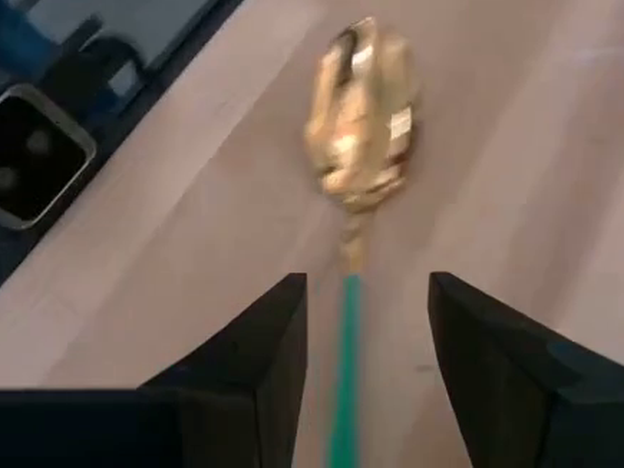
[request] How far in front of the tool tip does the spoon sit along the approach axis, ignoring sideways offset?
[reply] 6.7cm.
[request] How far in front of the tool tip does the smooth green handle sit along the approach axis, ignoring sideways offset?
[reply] 0.7cm.
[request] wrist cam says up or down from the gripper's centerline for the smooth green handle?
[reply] Down.
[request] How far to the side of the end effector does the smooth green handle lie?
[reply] Left: 0.4cm.
